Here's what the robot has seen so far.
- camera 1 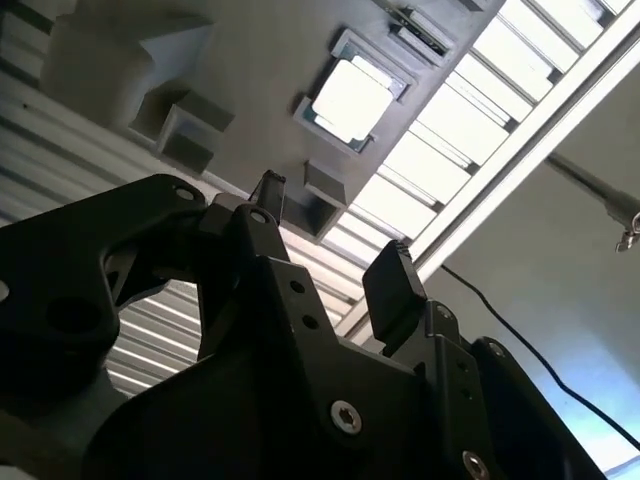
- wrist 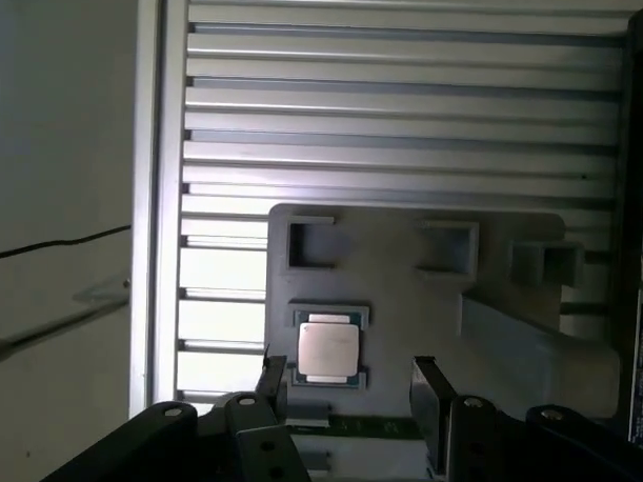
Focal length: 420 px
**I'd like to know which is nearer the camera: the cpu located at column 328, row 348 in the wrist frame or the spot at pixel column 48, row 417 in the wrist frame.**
the cpu located at column 328, row 348 in the wrist frame

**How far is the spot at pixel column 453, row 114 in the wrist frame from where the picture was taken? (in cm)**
approx. 30.9 cm

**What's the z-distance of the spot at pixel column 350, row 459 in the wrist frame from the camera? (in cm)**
approx. 31.0 cm

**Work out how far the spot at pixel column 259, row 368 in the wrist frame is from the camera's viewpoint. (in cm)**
approx. 31.5 cm

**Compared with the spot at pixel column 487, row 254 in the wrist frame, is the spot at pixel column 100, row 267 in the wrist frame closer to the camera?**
nope

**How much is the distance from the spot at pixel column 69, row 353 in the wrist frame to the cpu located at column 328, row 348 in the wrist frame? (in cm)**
approx. 115.3 cm

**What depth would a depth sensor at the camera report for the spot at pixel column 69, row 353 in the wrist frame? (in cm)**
approx. 116.1 cm

